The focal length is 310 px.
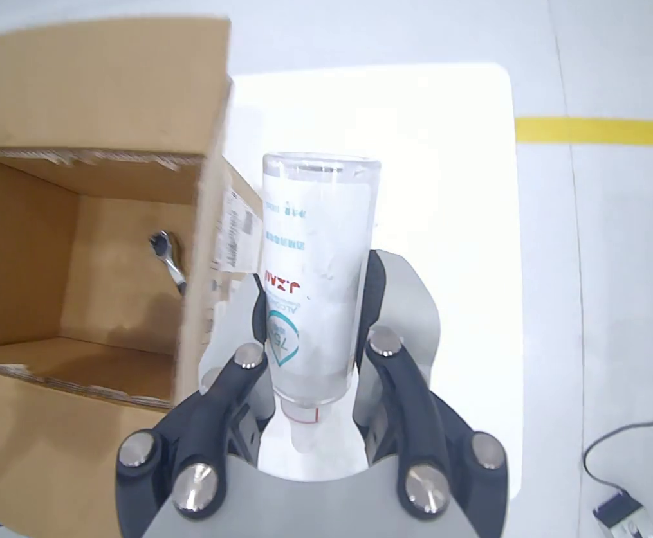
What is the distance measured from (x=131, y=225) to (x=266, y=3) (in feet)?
4.084

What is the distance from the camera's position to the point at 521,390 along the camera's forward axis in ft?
1.287

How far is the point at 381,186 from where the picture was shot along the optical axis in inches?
16.70

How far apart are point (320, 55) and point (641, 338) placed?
1477 mm

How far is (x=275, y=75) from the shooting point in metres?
0.447

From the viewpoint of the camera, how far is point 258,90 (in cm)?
44.4

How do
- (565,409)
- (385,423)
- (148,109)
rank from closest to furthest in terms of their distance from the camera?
(385,423)
(148,109)
(565,409)

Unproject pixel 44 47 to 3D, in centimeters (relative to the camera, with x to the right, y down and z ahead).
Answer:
(-28.2, -22.2, 27.9)

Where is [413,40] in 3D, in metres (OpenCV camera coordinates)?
(0.326, -0.862, 1.126)

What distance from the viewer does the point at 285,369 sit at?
0.114 m

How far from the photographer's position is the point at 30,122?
288mm

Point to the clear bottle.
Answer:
[316,225]

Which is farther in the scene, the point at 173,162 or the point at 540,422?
the point at 540,422

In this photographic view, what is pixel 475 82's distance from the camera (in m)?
0.428

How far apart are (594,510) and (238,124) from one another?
1403mm

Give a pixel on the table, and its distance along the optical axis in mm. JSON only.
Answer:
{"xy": [439, 128], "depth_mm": 426}

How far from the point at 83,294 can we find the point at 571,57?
5.455 ft

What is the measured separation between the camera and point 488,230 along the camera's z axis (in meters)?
0.412

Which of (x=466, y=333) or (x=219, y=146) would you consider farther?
(x=466, y=333)
